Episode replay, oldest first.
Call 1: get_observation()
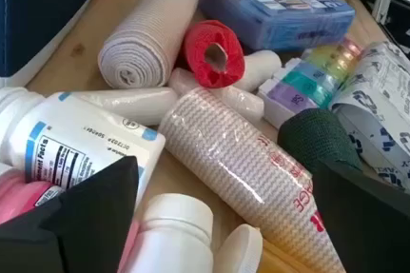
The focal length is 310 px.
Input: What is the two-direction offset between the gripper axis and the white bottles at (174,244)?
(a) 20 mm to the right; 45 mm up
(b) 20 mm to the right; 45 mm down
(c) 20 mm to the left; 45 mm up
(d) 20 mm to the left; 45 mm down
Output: (d)
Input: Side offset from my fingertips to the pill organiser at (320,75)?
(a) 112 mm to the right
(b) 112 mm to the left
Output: (a)
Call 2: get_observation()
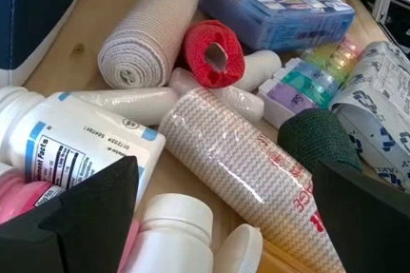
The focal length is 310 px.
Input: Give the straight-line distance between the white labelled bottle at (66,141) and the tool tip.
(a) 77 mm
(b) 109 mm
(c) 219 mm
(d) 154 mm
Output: (a)
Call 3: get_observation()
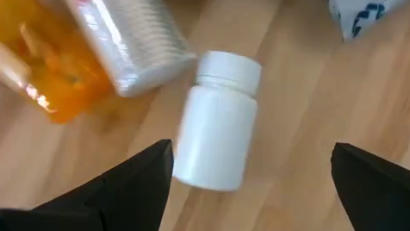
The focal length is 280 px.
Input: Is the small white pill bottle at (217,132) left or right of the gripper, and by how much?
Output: 15 mm to the left
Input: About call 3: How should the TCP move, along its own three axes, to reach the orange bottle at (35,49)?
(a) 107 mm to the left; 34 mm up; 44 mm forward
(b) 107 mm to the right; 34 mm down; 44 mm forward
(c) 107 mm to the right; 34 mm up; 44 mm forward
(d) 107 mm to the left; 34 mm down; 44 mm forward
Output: (a)
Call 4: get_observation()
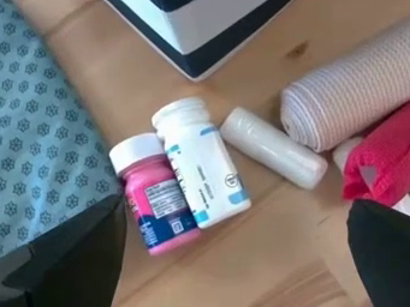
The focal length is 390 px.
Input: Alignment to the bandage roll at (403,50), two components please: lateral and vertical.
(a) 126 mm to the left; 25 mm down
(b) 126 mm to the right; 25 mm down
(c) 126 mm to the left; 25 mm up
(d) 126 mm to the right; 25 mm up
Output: (d)
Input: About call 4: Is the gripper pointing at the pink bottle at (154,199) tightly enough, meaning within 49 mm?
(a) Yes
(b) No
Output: (b)
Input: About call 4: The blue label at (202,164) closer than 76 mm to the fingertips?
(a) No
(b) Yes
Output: (a)
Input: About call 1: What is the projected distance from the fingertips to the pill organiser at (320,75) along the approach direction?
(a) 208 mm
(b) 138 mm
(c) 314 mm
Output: (a)
